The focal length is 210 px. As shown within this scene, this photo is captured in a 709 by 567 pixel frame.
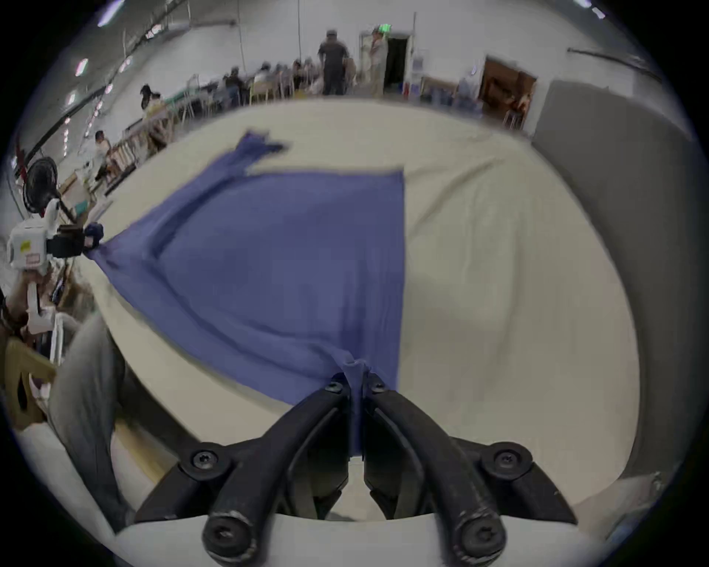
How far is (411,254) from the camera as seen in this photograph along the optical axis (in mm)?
239

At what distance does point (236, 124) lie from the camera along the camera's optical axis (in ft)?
2.317

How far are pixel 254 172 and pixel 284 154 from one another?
9.3 centimetres

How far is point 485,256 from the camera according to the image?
0.787 feet

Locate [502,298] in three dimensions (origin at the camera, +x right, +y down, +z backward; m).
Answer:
(0.173, 0.017, -0.205)

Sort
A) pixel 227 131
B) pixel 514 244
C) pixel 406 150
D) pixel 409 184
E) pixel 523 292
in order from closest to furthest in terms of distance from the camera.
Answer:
pixel 523 292 → pixel 514 244 → pixel 409 184 → pixel 406 150 → pixel 227 131

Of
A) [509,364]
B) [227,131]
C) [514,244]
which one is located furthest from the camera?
[227,131]

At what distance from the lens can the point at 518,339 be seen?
0.177m

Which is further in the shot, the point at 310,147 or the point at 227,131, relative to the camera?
the point at 227,131

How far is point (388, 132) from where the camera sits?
0.510 m

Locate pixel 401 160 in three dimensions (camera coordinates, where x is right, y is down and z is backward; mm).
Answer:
(99, -260, -389)

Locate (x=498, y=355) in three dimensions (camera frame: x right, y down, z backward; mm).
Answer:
(144, 72, -170)

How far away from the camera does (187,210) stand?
25.4 centimetres

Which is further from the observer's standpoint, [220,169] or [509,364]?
[220,169]

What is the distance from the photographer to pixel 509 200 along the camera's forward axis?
1.073ft

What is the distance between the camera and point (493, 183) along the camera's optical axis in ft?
1.188

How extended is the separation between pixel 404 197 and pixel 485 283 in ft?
0.576

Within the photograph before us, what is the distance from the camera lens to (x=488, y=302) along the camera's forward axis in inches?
7.98

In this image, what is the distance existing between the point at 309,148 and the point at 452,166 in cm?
33.4

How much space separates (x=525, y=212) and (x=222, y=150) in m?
0.826

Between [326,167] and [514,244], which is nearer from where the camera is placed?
[514,244]

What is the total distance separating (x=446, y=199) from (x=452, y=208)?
23 millimetres

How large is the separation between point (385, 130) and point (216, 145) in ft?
1.883
